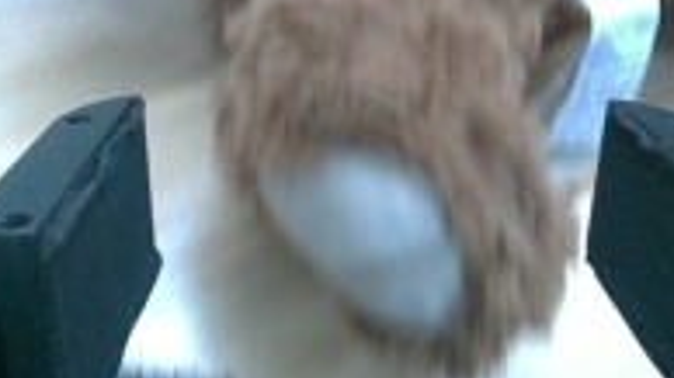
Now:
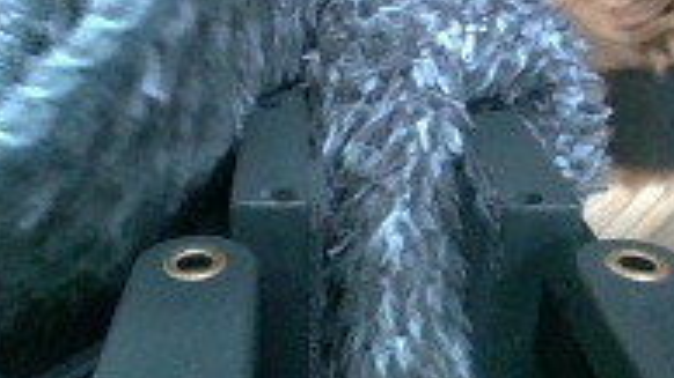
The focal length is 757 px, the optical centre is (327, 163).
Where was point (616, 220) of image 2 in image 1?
out of view
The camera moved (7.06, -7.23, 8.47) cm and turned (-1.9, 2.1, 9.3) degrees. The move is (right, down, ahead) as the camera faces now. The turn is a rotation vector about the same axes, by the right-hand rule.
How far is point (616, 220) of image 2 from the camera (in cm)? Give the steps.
Same point in image 1: out of view, so can't triangulate
Estimated depth ≈ 20.8 cm
